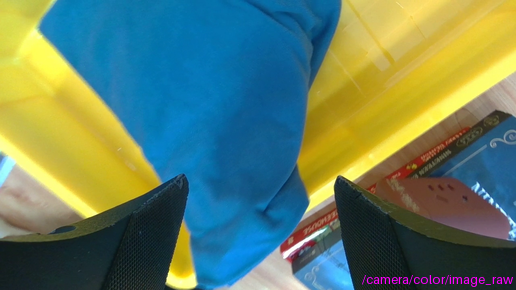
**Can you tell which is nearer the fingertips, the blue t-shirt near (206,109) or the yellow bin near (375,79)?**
The blue t-shirt

